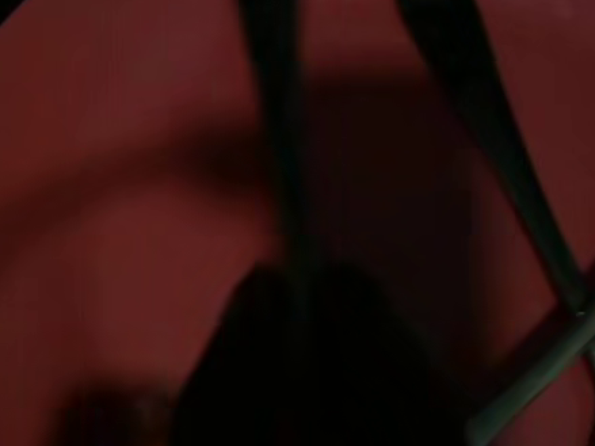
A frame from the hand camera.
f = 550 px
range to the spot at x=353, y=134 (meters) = 0.131
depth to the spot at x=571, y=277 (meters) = 0.120
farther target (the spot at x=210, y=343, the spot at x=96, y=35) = spot at x=96, y=35
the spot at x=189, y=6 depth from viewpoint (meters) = 0.130
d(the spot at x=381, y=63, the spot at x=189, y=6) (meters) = 0.048
